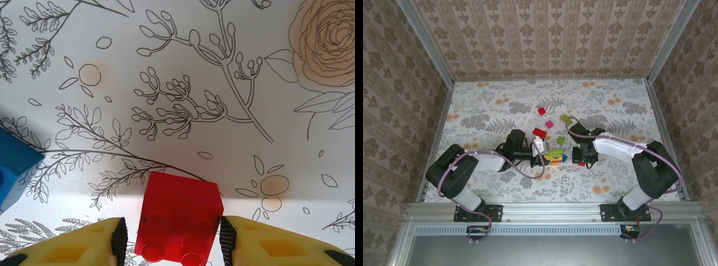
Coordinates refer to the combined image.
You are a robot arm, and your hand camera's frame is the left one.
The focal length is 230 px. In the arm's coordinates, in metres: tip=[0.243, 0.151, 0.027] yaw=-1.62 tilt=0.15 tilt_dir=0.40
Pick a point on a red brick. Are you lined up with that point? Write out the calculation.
Red brick: at (181, 205)
Spot straight below the gripper: (174, 227)
Gap right in the image ~ 0.004 m
Gap up in the image ~ 0.010 m
Image right, in the arm's axes = (cos(yaw), sin(yaw)) = (cos(-1.62), sin(-1.62)) = (-0.049, -0.999)
Image up, in the arm's axes = (-sin(yaw), cos(yaw)) = (0.999, -0.049)
Move = gap right * image right + gap up * image up = 0.004 * (-0.049, -0.999) + 0.010 * (0.999, -0.049) = (0.010, -0.004) m
Goal = tip + move = (0.243, 0.151) + (0.010, -0.004) = (0.253, 0.147) m
Distance to move = sqrt(0.010**2 + (-0.004)**2) = 0.011 m
Lined up (within 0.02 m)? 0.011 < 0.02, so yes
